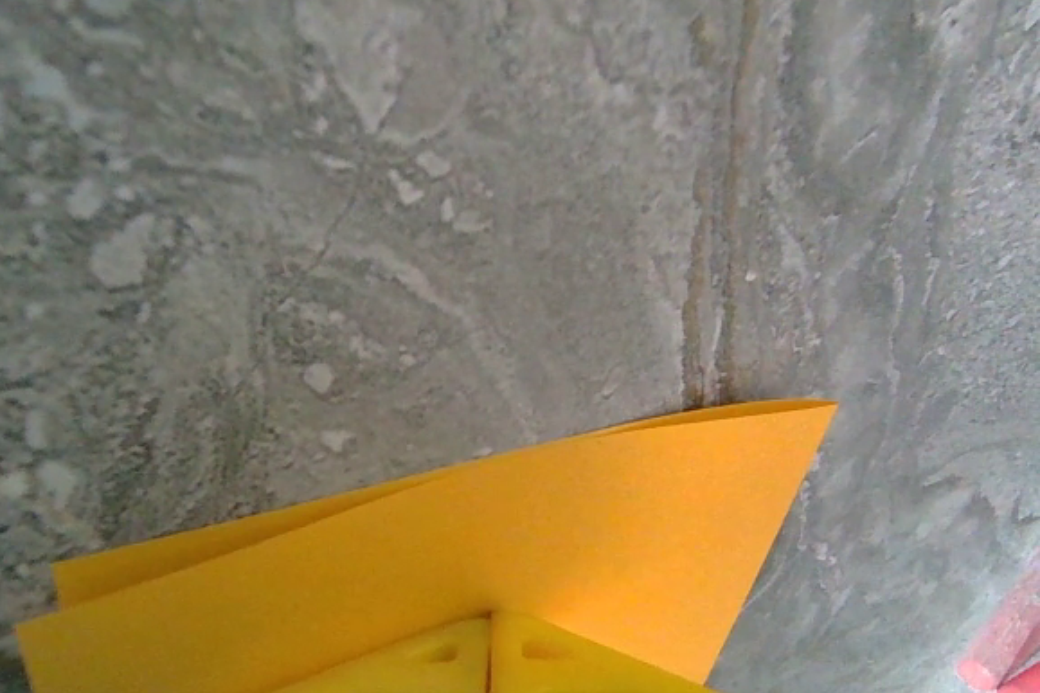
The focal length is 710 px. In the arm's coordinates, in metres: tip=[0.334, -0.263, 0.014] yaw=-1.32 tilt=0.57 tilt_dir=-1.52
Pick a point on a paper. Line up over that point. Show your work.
Paper: pixel (429, 549)
Spot straight below the gripper: (480, 650)
Gap right in the picture ~ -0.007 m
Gap up in the picture ~ 0.024 m
Picture right, in the arm's axes = (cos(yaw), sin(yaw)) = (cos(-1.32), sin(-1.32)) = (0.248, -0.969)
Picture up, in the arm's axes = (-sin(yaw), cos(yaw)) = (0.969, 0.248)
Move = gap right * picture right + gap up * picture up = -0.007 * (0.248, -0.969) + 0.024 * (0.969, 0.248) = (0.022, 0.013) m
New position = tip + move = (0.334, -0.263) + (0.022, 0.013) = (0.356, -0.250) m
Distance to move = sqrt(0.022**2 + 0.013**2) = 0.026 m
Already lined up (within 0.02 m)? 0.026 >= 0.02, so no
